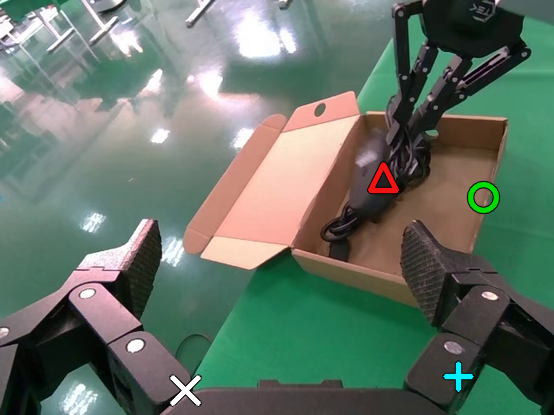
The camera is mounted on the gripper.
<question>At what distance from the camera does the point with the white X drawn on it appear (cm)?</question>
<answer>8 cm</answer>
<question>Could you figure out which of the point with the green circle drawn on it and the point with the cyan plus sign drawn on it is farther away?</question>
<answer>The point with the green circle drawn on it</answer>
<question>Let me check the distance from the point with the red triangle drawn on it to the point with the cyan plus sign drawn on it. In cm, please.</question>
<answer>40 cm</answer>
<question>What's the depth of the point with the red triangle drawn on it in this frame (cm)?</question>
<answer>46 cm</answer>
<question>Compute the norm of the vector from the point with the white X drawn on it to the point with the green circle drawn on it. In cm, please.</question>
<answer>46 cm</answer>
